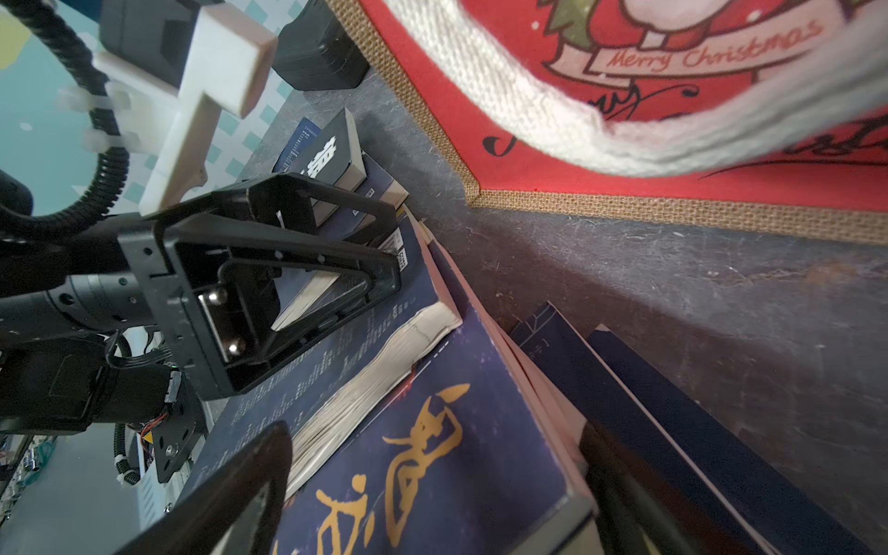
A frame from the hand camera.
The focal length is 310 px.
Query: What's the distance between the gripper's fingertips and the dark blue book at column 791, row 521, in centimetres? Round it.
Result: about 13 cm
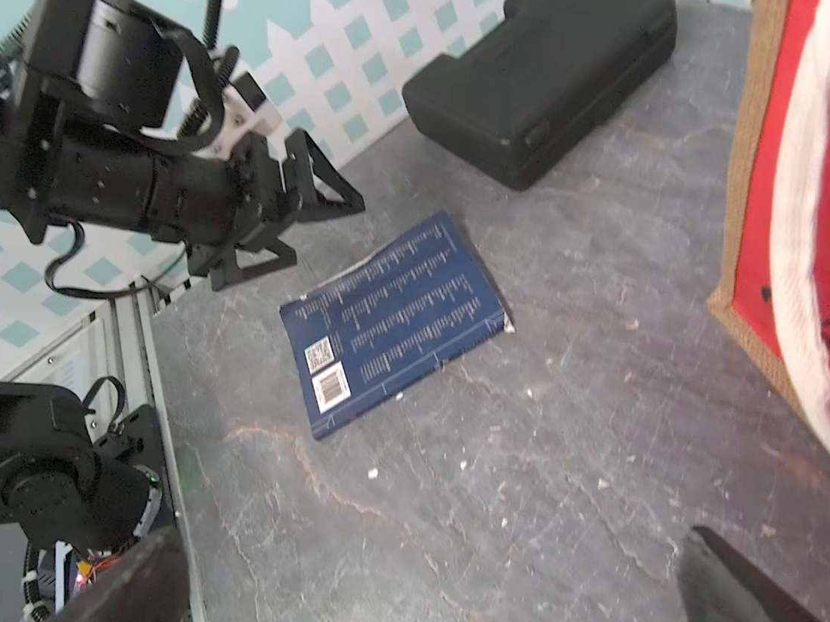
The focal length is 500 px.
Query: What's the distance between the gripper's fingertips and the dark blue book at column 414, row 306, in centimetres? Round it.
Result: about 35 cm
